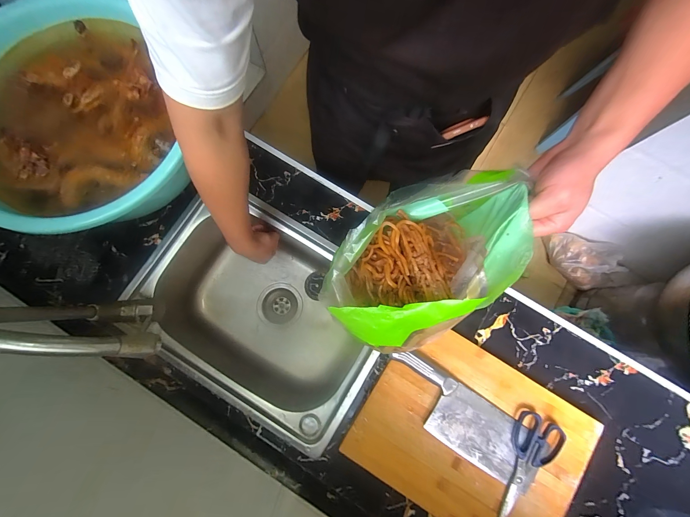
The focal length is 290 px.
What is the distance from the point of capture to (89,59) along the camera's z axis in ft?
1.519

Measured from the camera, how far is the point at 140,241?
55.1 centimetres

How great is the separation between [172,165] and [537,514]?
0.761 metres

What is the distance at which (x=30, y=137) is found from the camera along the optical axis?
1.449ft

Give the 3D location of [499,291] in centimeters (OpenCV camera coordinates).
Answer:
(16.0, 3.4, 30.2)

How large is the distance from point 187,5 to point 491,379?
602 millimetres

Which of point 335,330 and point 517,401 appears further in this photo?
point 335,330

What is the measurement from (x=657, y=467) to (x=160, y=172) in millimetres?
895

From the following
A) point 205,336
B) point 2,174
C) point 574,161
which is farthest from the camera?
point 205,336

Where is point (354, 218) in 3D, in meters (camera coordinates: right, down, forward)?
(0.019, -0.079, 0.571)

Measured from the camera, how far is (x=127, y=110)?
46.4 cm

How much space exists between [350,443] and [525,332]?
36.7cm

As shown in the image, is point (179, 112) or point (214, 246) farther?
point (214, 246)

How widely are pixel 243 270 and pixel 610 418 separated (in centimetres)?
76.0

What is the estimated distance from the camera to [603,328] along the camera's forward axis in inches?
35.67

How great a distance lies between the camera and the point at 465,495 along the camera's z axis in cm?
45.8

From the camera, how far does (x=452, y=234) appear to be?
1.538 ft

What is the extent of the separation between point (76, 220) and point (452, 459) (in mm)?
670

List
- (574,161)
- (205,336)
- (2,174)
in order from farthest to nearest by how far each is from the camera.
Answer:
1. (205,336)
2. (2,174)
3. (574,161)

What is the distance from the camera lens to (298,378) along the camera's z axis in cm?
65.9

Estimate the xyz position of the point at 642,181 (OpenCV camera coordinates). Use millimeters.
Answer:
(836, -217, 821)

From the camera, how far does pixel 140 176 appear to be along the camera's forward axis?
0.450 meters

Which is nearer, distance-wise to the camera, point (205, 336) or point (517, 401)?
point (517, 401)
